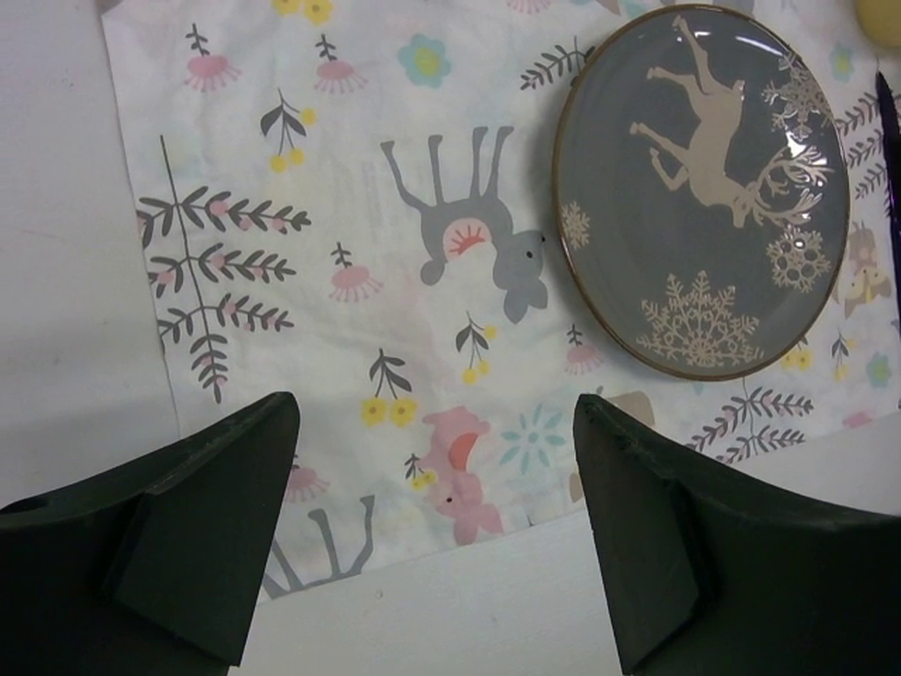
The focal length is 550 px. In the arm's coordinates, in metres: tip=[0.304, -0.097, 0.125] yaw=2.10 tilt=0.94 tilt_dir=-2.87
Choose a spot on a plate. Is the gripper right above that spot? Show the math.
Plate: pixel (701, 197)
Where the gripper would land: (360, 381)
Error right in the picture ≈ 0.202 m
Error up in the picture ≈ 0.103 m
Picture right, in the arm's axes = (cos(yaw), sin(yaw)) = (cos(2.10), sin(2.10)) = (-0.505, 0.863)
Picture up, in the arm's axes = (-sin(yaw), cos(yaw)) = (-0.863, -0.505)
Move = error right × picture right + error up × picture up = 0.202 × (-0.505, 0.863) + 0.103 × (-0.863, -0.505) = (-0.191, 0.122) m
Target = tip + move = (0.304, -0.097) + (-0.191, 0.122) = (0.113, 0.025) m
Distance to move = √((-0.191)² + 0.122²) = 0.227 m
Lined up (within 0.02 m)? 0.227 ≥ 0.02, so no
